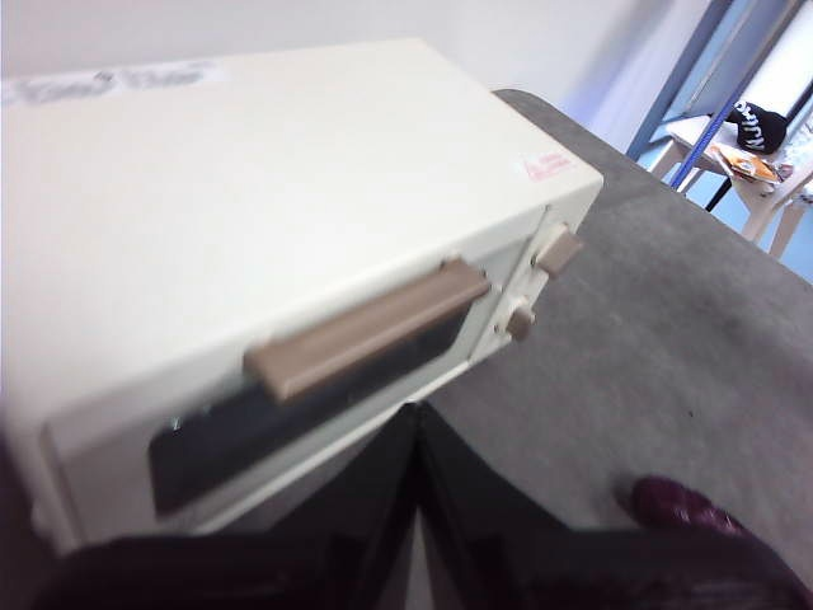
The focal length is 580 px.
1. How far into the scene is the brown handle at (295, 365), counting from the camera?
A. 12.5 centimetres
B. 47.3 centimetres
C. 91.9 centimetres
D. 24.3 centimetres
D. 24.3 centimetres
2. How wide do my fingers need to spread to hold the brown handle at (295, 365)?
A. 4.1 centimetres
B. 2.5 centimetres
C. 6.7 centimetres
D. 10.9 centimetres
B. 2.5 centimetres
